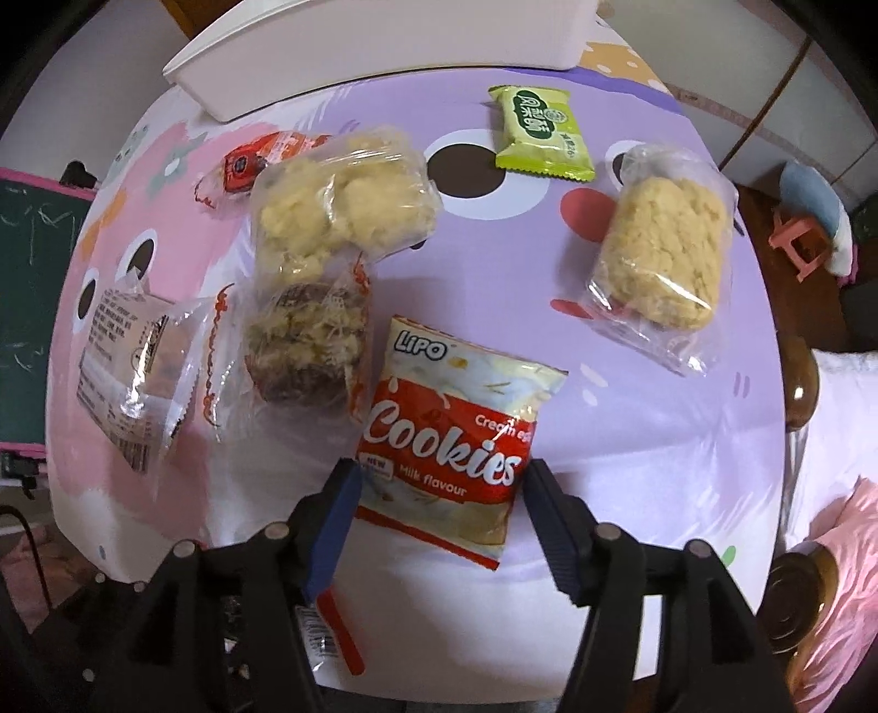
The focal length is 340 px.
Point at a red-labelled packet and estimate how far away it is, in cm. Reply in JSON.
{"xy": [443, 451], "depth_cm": 11.1}
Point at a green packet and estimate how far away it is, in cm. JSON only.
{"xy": [544, 137], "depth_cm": 12.5}
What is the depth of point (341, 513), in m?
0.090
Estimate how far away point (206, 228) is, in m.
0.159
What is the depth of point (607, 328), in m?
0.128
